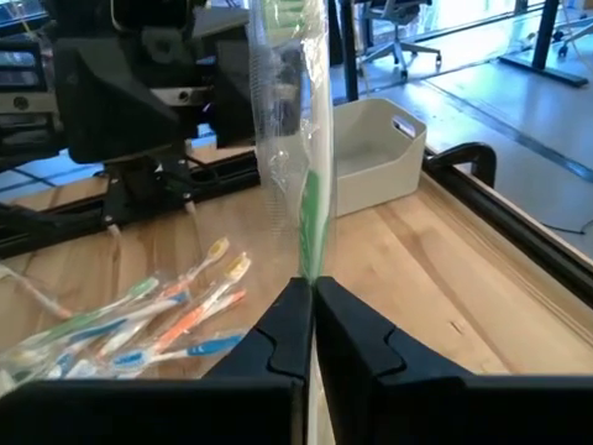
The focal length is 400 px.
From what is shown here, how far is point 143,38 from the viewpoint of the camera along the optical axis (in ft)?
0.70

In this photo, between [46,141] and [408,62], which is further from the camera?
[408,62]

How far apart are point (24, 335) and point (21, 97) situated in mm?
313

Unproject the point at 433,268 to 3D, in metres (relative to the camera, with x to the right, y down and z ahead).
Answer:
(0.133, 0.045, 0.399)

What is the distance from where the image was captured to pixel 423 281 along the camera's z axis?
38.8 cm

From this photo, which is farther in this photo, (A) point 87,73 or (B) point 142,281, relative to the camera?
(B) point 142,281

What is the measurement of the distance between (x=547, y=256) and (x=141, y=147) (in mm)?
365

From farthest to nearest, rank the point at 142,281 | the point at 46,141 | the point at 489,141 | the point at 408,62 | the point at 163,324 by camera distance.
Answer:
the point at 408,62 > the point at 489,141 > the point at 142,281 > the point at 163,324 > the point at 46,141

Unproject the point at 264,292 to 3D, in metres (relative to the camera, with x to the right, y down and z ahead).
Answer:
(-0.032, 0.071, 0.405)

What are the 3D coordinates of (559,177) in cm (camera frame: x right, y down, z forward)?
(120.6, -20.8, 188.7)

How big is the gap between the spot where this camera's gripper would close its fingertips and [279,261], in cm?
32.8

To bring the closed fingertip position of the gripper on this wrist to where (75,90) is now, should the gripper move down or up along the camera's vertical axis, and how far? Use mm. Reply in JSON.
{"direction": "up", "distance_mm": 80}

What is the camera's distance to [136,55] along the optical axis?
8.45 inches

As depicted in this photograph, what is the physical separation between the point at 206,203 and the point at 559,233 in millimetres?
1560

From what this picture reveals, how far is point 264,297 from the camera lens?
1.309ft

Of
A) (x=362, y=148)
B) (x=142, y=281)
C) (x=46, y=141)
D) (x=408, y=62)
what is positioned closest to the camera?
(x=46, y=141)

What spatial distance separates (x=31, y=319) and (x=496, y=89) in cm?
302.4

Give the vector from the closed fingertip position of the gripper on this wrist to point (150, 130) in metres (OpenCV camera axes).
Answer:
(-0.068, -0.058, 0.059)

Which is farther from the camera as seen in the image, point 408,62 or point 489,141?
point 408,62

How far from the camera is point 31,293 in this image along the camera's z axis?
0.44 meters

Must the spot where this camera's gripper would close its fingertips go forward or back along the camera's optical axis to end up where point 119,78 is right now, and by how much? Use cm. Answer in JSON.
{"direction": "forward", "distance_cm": 6.7}

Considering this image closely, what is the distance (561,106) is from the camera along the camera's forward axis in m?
2.42

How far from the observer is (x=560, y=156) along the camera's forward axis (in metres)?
2.02

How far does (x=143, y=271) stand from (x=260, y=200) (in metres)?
0.17

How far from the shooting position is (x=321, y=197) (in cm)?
10.7

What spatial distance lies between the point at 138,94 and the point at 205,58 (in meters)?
0.08

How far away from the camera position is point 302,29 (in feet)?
0.34
